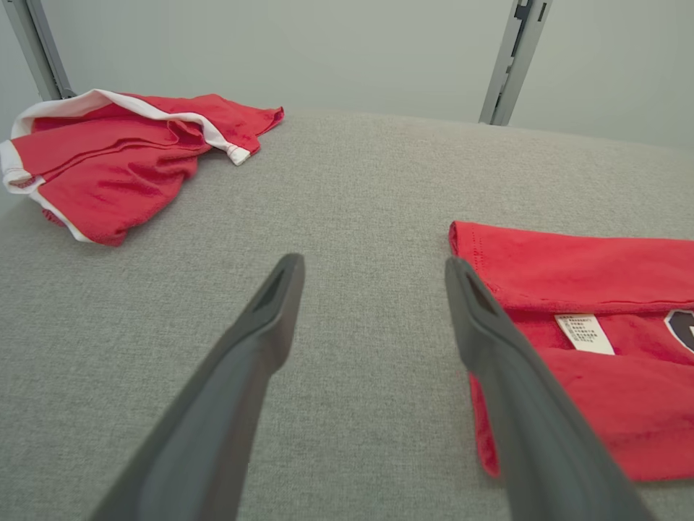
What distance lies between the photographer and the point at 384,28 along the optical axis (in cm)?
71.8

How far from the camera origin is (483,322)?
0.257 feet

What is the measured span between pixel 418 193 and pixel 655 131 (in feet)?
3.01

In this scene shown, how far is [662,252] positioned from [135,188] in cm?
40.6

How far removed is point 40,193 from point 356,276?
0.22 meters

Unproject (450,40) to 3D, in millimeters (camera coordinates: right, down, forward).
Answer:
(222, -477, 727)

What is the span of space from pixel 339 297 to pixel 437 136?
281 mm

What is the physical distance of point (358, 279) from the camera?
9.48 inches

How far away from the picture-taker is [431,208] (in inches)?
11.81

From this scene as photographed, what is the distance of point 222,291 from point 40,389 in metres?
0.10

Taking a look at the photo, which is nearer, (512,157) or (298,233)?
(298,233)

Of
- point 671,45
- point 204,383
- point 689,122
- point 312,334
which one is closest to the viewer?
point 204,383

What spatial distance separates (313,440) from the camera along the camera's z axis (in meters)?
0.18

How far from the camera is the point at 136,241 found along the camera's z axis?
257 mm

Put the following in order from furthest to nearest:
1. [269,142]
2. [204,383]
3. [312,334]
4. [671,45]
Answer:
[671,45], [269,142], [312,334], [204,383]

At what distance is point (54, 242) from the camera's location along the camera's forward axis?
0.840ft

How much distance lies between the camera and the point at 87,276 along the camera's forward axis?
234 millimetres

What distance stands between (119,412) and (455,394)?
0.580 feet

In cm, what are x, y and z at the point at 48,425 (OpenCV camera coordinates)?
(-14.7, 8.2, 17.6)

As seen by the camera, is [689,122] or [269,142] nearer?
[269,142]

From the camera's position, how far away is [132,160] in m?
0.26

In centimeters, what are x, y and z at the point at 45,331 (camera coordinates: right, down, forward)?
(-17.5, 4.1, 20.7)
